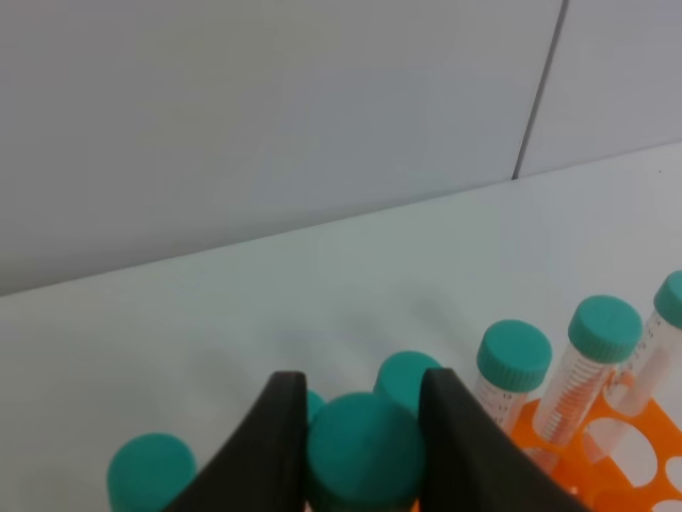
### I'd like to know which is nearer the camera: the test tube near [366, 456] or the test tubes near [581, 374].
test tube

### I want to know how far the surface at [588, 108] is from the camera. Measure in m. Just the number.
0.451

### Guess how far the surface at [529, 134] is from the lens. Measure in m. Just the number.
0.443

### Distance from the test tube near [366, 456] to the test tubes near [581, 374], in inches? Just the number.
5.2

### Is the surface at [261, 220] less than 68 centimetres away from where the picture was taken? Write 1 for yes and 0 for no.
1

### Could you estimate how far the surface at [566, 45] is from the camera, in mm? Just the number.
401

